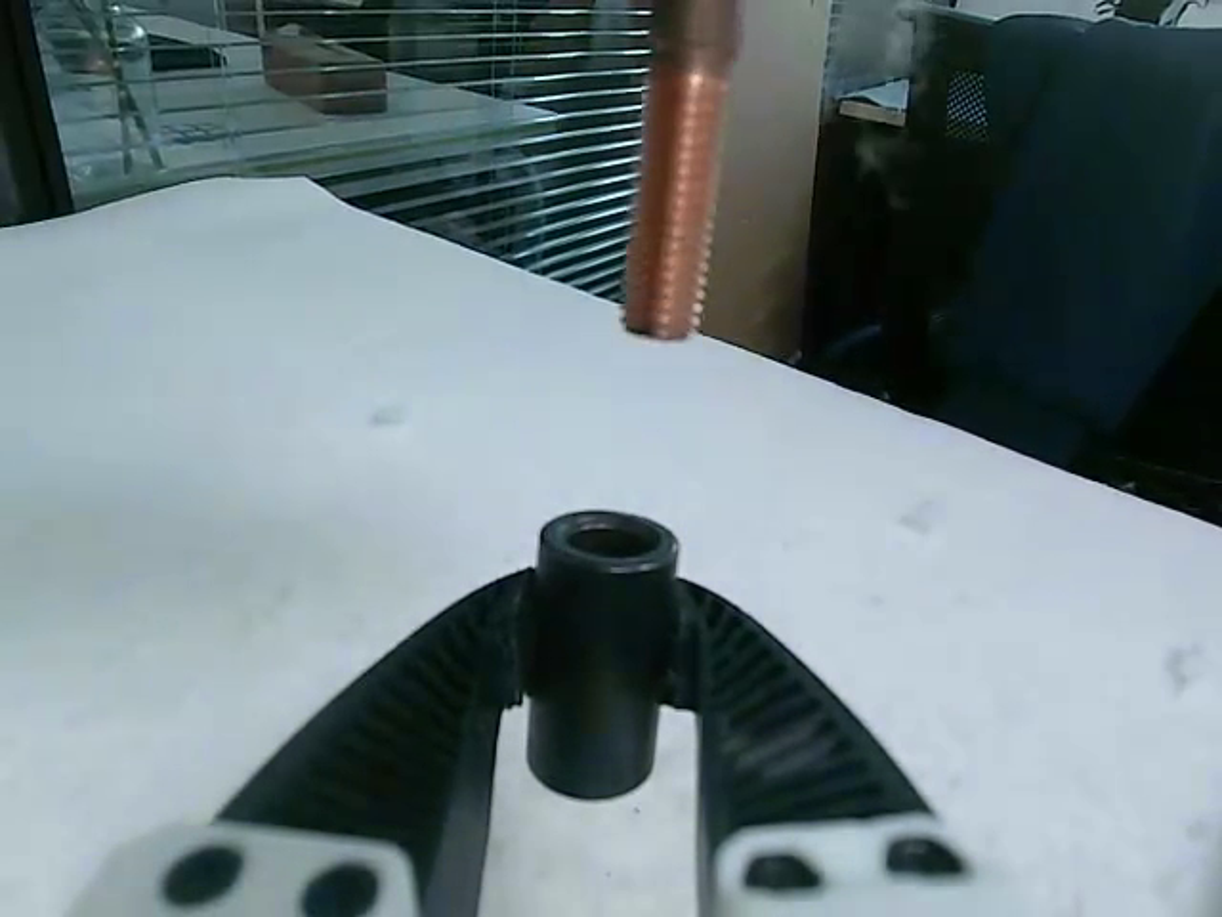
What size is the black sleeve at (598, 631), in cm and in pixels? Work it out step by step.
True size ~ 4.1 cm
Opposite edges: (579, 796), (612, 512)
Apparent size = sqrt((612 - 579)**2 + (796 - 512)**2) = 286 px
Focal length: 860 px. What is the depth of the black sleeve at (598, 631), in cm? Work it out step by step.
Depth = focal length * true size / apparent size = 860 * 4.1 / 286 = 12.3 cm
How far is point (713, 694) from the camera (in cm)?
10.3
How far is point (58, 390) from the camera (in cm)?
39.5
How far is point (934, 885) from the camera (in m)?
0.074
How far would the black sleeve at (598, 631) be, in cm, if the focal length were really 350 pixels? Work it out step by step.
Depth = focal length * true size / apparent size = 350 * 4.1 / 286 = 5.0 cm
